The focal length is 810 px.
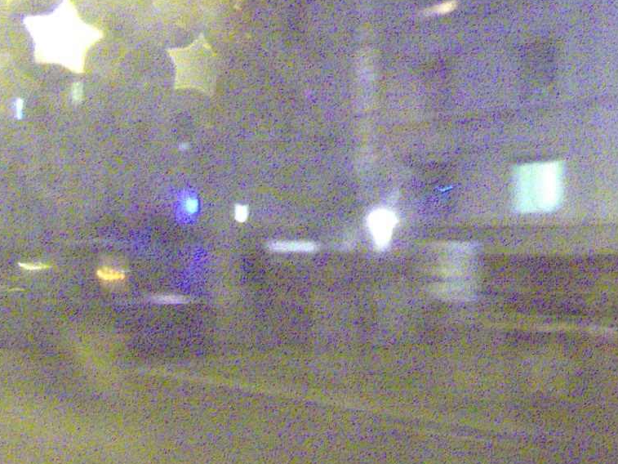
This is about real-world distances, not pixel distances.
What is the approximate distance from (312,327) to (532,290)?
4549 millimetres

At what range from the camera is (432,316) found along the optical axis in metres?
15.6

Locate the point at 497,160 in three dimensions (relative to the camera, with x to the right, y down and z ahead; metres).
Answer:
(5.25, -1.94, 22.10)

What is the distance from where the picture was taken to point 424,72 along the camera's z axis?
24398 mm

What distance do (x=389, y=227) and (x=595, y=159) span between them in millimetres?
7565

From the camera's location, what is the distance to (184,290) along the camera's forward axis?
10994 mm

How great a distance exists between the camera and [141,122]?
37690 mm

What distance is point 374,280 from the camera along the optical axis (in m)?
15.4

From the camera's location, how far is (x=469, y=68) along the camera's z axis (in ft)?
75.6

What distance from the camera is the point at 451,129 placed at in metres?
23.4

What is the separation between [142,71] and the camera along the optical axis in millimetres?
38197

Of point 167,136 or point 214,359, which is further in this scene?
point 167,136

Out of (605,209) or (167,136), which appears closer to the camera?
(605,209)

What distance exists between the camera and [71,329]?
11.0 m

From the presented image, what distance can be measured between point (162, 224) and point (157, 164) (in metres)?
2.57

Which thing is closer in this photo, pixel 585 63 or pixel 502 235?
pixel 585 63

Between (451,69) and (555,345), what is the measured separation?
42.7ft

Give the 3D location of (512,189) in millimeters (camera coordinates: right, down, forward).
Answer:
(5617, -1144, 21918)

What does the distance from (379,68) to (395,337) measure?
541 inches

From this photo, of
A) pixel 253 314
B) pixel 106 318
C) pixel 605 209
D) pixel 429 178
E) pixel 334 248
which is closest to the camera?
pixel 106 318

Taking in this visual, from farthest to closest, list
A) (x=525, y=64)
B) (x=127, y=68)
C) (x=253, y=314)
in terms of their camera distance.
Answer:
(x=127, y=68)
(x=525, y=64)
(x=253, y=314)

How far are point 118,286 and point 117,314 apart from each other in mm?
376

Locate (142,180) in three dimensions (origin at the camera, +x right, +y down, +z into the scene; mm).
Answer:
(-7165, -2228, 37519)
